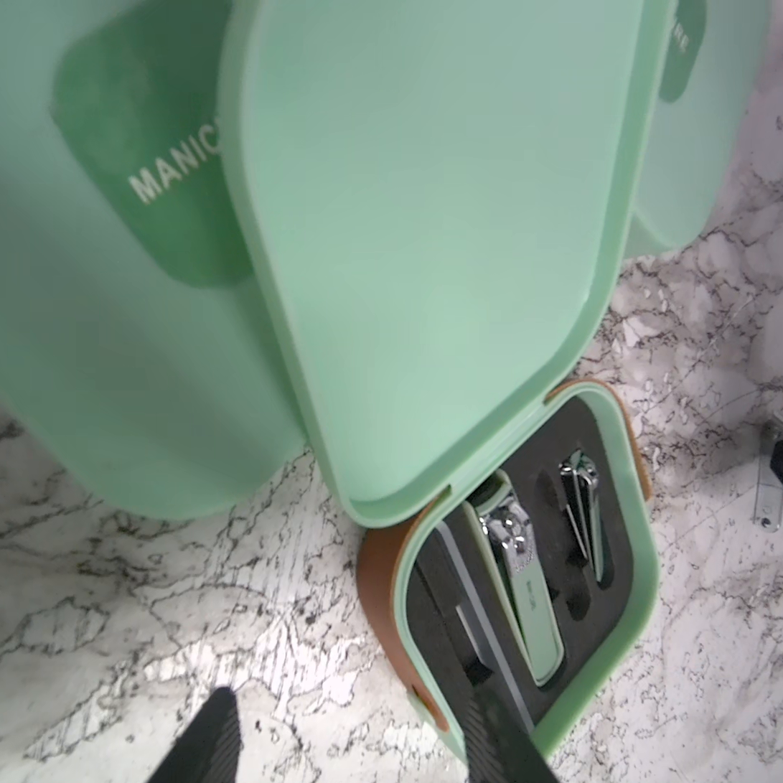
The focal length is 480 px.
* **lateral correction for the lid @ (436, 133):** Right 1.5 cm
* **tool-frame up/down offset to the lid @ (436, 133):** Up 9.4 cm
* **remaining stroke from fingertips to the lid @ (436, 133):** 2.8 cm
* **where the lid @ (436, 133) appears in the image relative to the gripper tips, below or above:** Above
